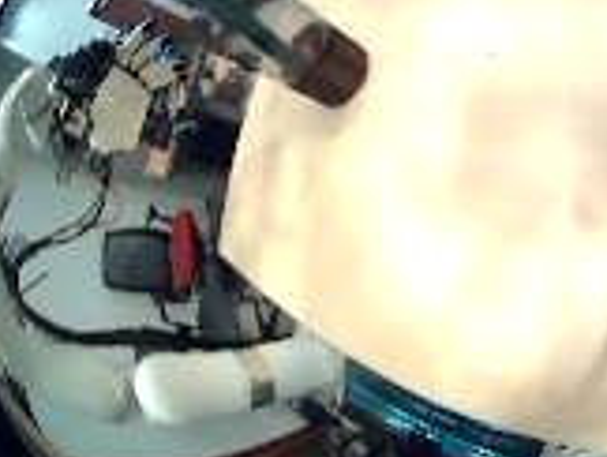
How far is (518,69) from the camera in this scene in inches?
7.86

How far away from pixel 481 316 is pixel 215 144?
90.58 inches

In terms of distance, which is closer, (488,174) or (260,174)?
(488,174)

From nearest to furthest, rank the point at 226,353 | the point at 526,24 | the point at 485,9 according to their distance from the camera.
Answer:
the point at 526,24 < the point at 485,9 < the point at 226,353

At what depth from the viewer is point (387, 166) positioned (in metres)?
0.35

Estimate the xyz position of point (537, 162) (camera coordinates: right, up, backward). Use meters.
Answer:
(0.214, 0.053, -0.195)

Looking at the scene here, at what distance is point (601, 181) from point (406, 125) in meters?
0.24

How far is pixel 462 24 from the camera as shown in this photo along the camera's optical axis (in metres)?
0.25

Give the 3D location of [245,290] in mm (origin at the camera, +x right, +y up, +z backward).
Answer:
(-451, -465, -2307)

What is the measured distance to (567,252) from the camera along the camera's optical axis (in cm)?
17.7

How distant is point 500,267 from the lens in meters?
0.23

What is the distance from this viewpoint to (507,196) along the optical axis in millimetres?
223

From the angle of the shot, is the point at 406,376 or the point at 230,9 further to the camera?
the point at 406,376

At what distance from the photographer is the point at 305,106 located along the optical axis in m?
0.52

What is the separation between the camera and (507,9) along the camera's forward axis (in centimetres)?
20.0

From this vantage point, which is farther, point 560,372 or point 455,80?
point 455,80

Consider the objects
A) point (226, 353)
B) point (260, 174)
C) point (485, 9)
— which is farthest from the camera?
point (260, 174)

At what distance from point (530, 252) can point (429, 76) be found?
250 millimetres

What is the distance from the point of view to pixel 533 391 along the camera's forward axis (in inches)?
8.10

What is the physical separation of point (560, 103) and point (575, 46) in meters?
0.07

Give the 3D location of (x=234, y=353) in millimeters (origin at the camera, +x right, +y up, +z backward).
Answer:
(-116, -189, -451)

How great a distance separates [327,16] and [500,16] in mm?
395

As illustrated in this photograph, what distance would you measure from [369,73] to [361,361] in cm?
42.2
